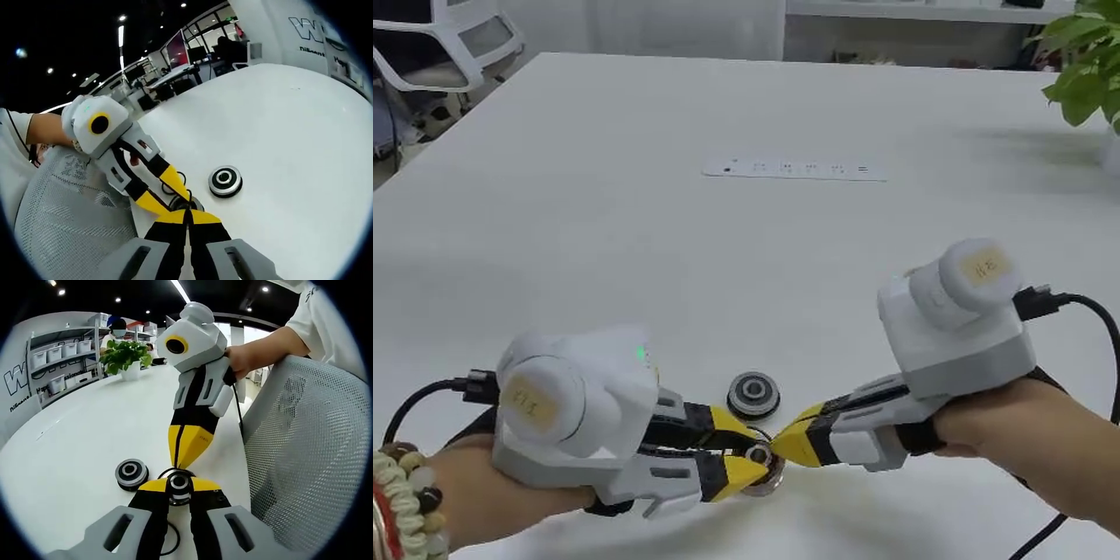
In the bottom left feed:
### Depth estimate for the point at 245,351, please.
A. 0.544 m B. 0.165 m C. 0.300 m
B.

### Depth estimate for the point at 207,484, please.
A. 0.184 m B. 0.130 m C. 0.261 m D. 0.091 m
D.

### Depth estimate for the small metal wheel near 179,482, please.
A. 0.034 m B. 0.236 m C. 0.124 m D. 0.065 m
C.

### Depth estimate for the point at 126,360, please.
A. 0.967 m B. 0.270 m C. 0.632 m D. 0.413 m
C.

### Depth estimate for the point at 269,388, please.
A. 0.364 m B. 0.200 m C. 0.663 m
B.

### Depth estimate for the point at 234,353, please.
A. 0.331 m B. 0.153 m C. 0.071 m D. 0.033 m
B.

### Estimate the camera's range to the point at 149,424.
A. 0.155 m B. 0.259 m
B.

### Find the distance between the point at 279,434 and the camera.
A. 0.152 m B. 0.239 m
A.

